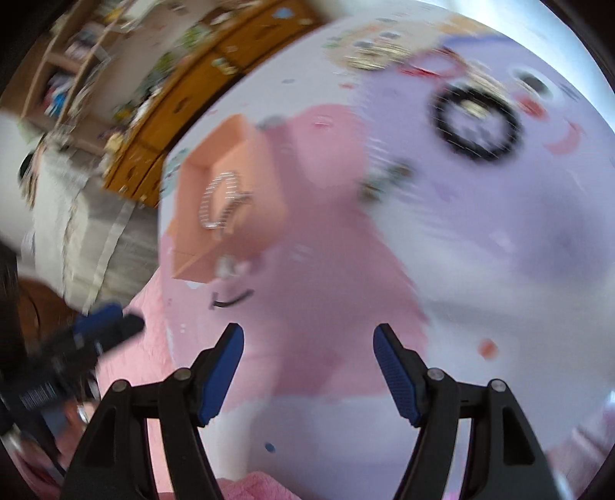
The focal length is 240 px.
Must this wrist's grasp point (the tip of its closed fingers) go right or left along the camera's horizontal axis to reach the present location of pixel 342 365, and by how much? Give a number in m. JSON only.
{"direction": "right", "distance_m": 0.024}

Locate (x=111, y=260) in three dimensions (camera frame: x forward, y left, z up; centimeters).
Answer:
(109.3, 123.8, 3.1)

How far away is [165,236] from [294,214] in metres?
0.272

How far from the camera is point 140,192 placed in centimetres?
92.3

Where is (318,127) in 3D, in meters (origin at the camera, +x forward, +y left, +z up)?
(0.219, -0.011, 0.146)

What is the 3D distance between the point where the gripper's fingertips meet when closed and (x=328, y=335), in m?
0.051

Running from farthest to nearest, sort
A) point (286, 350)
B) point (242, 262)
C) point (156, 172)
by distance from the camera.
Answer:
point (156, 172), point (242, 262), point (286, 350)

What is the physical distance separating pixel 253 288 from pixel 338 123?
0.612 ft

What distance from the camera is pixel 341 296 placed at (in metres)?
0.175

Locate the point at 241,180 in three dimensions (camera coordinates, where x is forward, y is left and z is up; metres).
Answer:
(0.259, 0.079, 0.101)

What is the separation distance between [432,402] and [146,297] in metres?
0.787

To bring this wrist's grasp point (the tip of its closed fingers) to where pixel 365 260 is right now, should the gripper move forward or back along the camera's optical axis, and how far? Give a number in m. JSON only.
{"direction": "forward", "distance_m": 0.042}

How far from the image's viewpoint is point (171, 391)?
2.36 inches

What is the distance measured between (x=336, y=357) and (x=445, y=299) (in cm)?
9.0

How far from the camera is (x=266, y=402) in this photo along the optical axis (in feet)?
0.629

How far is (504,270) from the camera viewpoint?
0.385 feet

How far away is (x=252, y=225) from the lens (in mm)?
183

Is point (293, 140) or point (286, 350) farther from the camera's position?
point (293, 140)

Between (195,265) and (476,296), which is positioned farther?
(195,265)

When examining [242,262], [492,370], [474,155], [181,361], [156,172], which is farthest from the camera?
[156,172]

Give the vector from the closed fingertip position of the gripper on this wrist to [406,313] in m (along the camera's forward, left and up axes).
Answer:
(0.020, -0.066, 0.004)

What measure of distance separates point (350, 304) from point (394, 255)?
1.90 inches

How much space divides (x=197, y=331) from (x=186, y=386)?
219mm

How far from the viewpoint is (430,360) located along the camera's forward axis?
134 mm

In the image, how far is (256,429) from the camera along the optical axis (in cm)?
19.2

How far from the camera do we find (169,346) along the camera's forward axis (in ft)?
0.955

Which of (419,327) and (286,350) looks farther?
(286,350)
